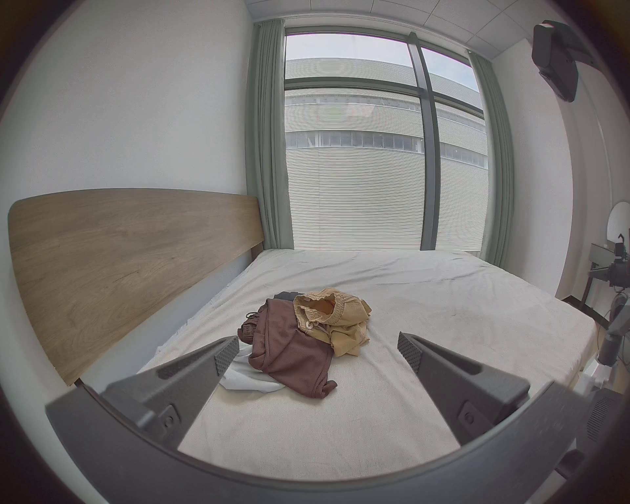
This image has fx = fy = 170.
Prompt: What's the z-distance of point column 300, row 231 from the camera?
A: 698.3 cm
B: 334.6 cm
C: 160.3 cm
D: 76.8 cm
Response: C

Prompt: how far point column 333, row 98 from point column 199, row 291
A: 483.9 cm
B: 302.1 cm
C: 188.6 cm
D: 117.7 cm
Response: C

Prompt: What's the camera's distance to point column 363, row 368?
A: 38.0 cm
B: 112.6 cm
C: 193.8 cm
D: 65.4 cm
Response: A

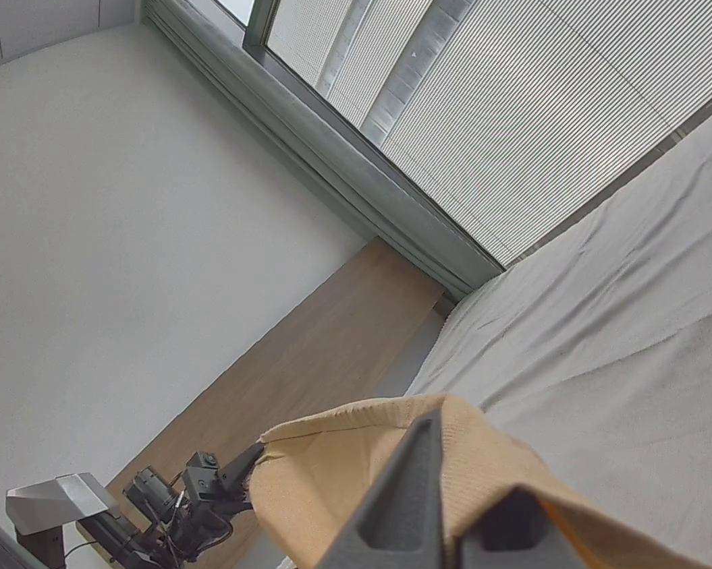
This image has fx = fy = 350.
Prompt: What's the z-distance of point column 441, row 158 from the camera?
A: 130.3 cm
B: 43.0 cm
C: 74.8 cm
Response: A

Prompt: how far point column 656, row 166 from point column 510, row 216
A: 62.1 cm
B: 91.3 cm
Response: A

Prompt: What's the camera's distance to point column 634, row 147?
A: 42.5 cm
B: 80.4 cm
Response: B

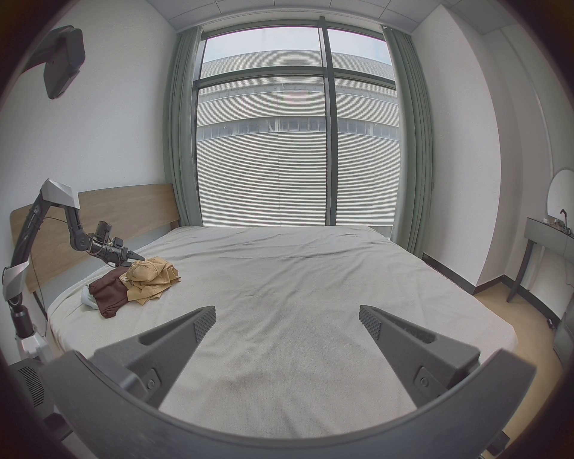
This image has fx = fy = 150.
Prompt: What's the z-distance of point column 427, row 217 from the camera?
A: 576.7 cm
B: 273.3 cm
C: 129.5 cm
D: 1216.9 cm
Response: C

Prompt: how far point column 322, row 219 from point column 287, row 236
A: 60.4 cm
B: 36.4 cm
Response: A

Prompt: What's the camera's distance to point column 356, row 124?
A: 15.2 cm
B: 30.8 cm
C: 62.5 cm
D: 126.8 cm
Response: D

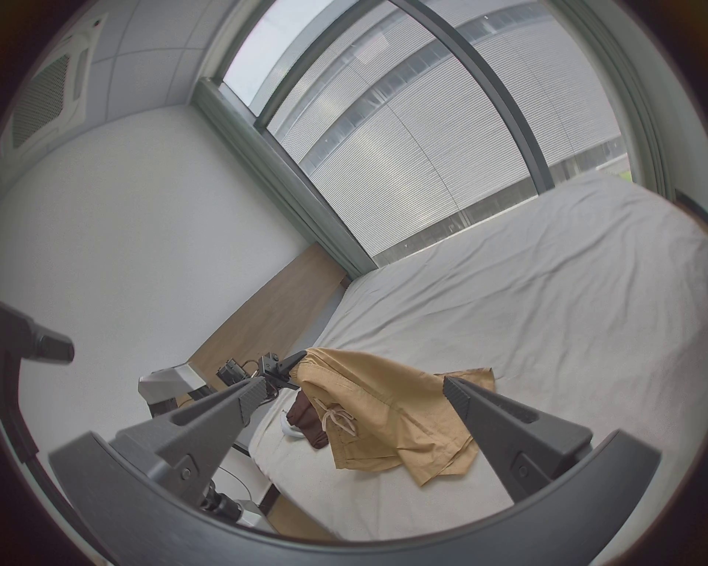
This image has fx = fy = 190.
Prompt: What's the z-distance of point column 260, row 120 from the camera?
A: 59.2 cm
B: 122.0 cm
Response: B

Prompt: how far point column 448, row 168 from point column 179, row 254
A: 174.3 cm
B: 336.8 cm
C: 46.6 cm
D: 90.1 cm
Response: A

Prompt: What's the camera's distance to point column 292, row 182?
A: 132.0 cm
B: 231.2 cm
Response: A

